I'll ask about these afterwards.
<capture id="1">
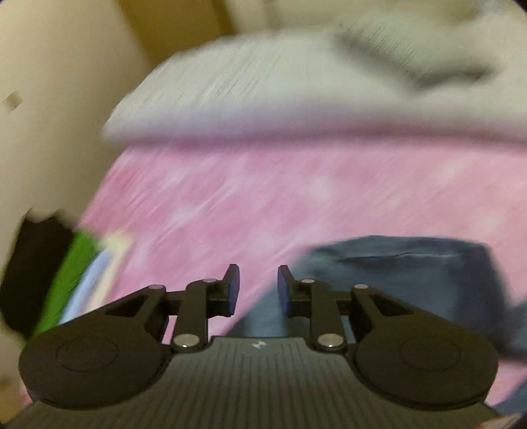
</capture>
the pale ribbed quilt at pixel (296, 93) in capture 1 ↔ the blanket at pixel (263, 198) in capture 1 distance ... 222 millimetres.
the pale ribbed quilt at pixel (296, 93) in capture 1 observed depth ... 439 millimetres.
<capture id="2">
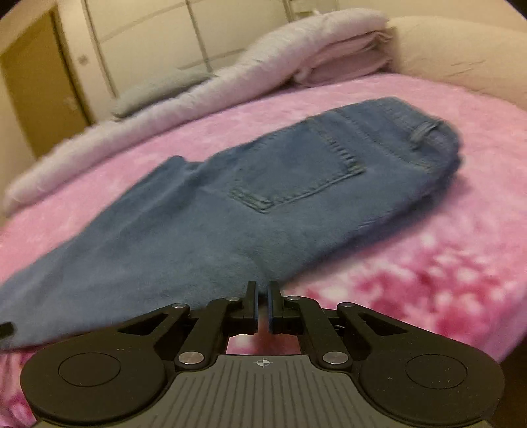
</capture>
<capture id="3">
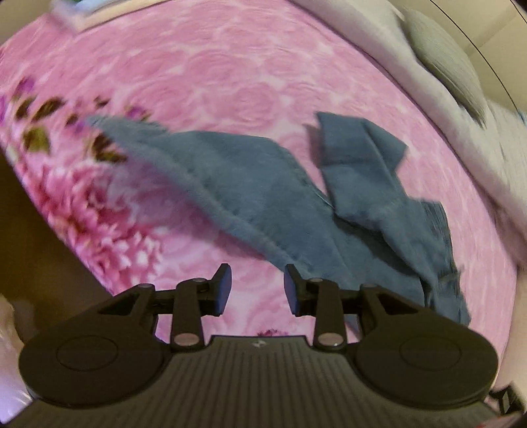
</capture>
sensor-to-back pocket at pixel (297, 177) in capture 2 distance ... 231 millimetres.
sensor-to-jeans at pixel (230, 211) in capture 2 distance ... 233 millimetres.
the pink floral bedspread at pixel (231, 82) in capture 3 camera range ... 384 millimetres.
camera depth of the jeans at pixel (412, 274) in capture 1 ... 301 millimetres.
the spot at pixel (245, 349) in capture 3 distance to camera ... 62 millimetres.
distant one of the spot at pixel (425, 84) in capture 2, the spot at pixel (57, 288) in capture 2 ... The spot at pixel (425, 84) in capture 2.
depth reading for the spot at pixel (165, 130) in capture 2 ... 748 millimetres.
